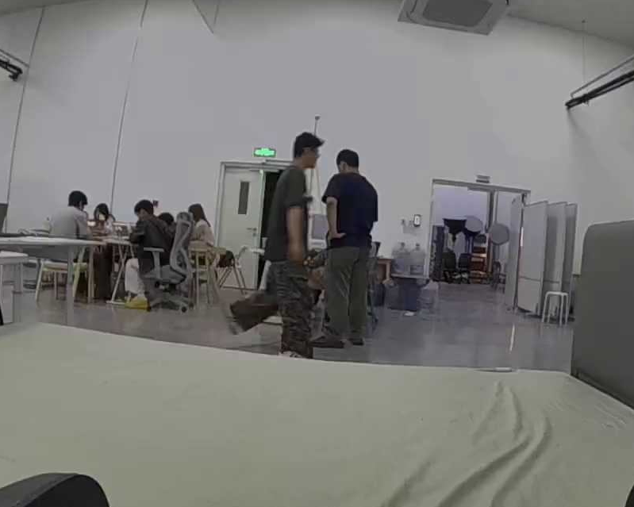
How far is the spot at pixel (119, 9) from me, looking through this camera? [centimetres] 743.0 centimetres.
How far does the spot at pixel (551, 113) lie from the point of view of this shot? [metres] 7.075 metres.
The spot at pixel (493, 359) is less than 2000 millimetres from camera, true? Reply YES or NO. NO.
